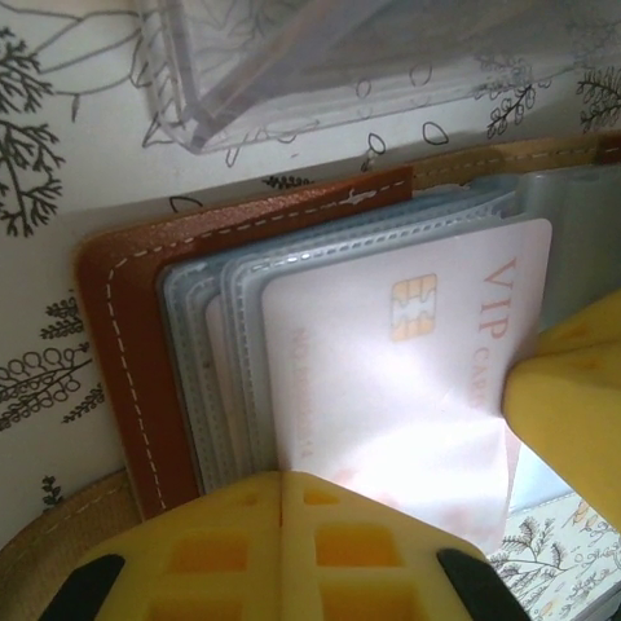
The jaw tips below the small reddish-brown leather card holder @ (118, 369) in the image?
Yes.

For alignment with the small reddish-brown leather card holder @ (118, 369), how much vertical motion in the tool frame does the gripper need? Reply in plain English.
In the end effector frame, the vertical misalignment between the approach axis and the small reddish-brown leather card holder @ (118, 369) is 3.2 cm up.

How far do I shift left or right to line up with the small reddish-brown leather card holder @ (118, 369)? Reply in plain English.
Taken left-right from the claw, the small reddish-brown leather card holder @ (118, 369) is located 2.4 cm to the left.

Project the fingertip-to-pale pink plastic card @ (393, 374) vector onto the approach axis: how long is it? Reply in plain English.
The approach-axis offset between the TCP and the pale pink plastic card @ (393, 374) is 0.7 cm.

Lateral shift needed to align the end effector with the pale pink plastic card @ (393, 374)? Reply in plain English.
The left/right displacement of the pale pink plastic card @ (393, 374) relative to the tool tip is 2.0 cm to the right.

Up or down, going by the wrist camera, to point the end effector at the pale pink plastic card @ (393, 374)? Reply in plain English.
Going by the hand-eye camera, the hand must shift toward the pale pink plastic card @ (393, 374) up.

